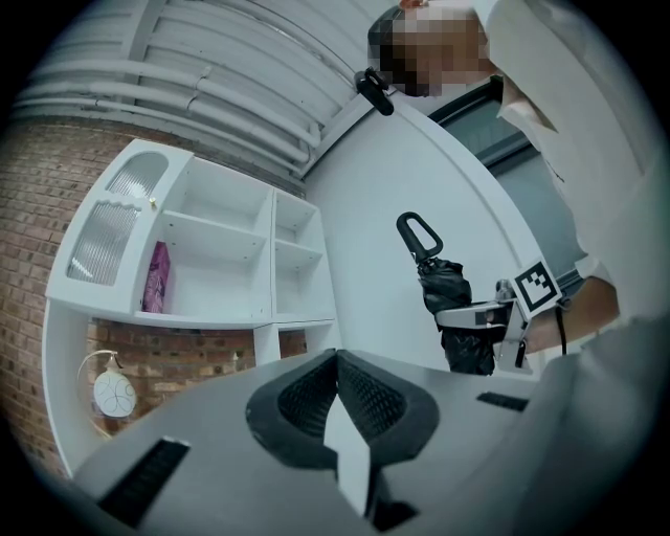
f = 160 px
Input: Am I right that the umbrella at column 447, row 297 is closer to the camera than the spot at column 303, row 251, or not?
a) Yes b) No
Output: a
